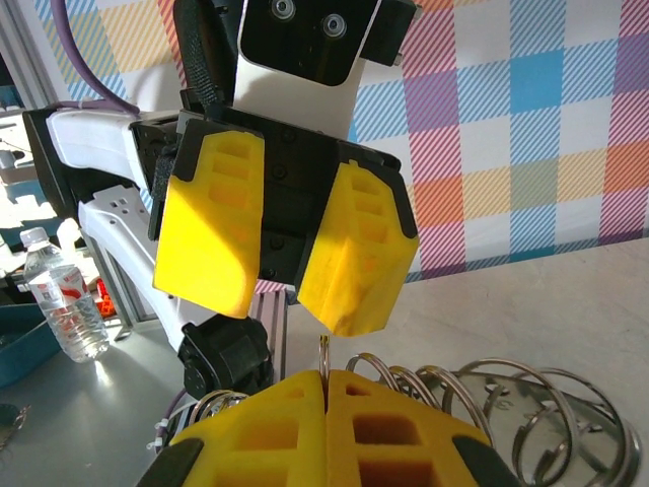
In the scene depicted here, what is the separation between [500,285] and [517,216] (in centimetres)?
16.6

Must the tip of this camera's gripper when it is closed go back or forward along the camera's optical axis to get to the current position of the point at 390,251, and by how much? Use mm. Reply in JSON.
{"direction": "forward", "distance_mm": 22}

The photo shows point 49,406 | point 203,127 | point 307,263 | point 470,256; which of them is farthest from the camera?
point 470,256

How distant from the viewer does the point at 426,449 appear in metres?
0.06

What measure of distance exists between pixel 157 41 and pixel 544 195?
703mm

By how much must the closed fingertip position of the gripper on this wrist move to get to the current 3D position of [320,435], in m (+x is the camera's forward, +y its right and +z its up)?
(-0.028, -0.001, 0.004)

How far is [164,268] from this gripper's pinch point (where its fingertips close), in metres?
0.05

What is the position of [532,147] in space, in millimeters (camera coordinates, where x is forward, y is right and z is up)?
(690, 371, 170)

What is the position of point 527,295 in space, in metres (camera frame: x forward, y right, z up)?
(0.607, 0.319, -0.078)

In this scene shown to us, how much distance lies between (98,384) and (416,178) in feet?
1.99

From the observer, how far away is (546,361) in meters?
0.48

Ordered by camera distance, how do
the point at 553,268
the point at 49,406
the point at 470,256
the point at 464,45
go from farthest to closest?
the point at 470,256 → the point at 553,268 → the point at 464,45 → the point at 49,406

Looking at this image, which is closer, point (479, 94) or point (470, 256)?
point (479, 94)

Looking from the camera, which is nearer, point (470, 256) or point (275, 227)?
point (275, 227)

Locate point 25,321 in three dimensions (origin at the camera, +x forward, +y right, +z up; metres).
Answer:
(0.765, -0.570, -0.148)

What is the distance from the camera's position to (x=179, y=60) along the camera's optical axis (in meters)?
0.61

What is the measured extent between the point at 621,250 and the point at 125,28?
2.887 ft

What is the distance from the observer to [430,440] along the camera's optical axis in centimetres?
6.2

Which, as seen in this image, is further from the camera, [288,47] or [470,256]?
[470,256]

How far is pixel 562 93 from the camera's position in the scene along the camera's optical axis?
0.66m

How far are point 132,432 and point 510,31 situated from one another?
0.79 metres

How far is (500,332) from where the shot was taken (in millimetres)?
544

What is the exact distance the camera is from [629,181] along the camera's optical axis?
72.4cm

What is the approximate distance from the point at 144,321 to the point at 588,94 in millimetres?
884

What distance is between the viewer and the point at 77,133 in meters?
0.37

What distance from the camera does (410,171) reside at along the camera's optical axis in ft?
2.27

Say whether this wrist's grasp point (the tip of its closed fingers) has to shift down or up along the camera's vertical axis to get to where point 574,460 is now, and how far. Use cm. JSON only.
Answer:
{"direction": "down", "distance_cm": 15.3}
